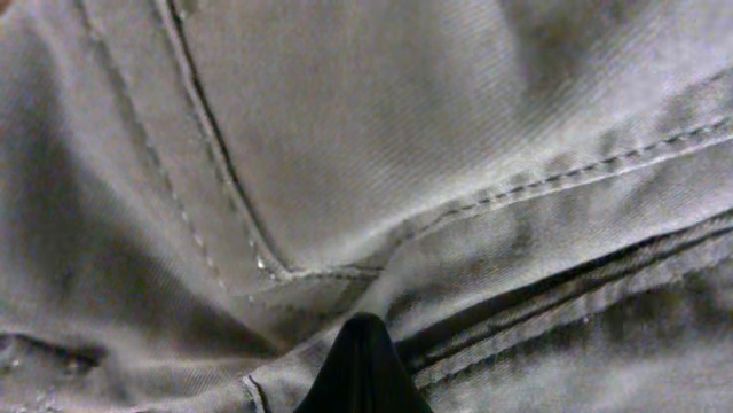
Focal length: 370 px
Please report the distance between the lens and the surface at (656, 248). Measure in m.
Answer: Around 0.095 metres
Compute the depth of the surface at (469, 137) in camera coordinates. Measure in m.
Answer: Around 0.083 metres
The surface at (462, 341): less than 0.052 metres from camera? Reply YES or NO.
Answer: NO
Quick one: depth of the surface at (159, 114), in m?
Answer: Around 0.094 metres
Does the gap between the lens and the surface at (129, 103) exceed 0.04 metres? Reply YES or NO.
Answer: YES
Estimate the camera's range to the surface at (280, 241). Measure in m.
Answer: Around 0.097 metres
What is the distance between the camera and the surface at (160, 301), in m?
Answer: Around 0.105 metres
